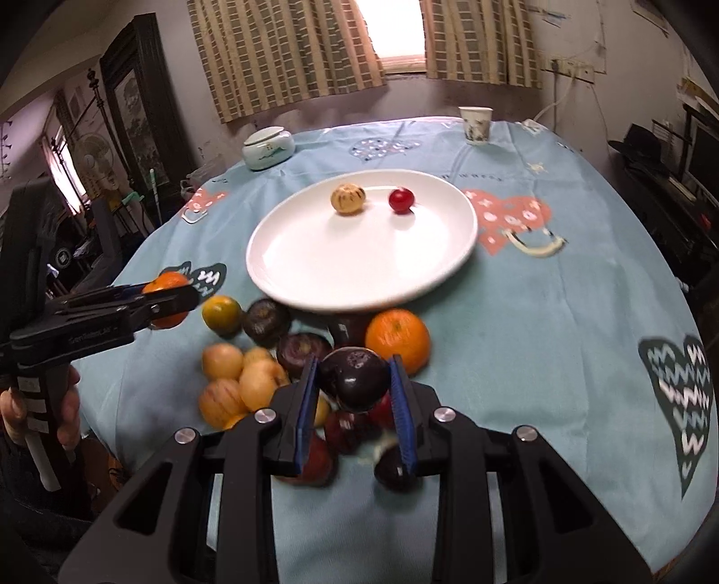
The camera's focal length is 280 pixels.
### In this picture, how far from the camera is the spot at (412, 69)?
about 34.1 inches

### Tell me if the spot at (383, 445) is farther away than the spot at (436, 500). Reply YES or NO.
YES

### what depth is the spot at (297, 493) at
about 5.6 inches

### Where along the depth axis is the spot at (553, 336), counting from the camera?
about 7.1 inches

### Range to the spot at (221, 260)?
about 14.1 inches

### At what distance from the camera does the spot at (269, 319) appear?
about 9.2 inches

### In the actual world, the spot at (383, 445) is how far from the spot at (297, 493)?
about 2.6 inches

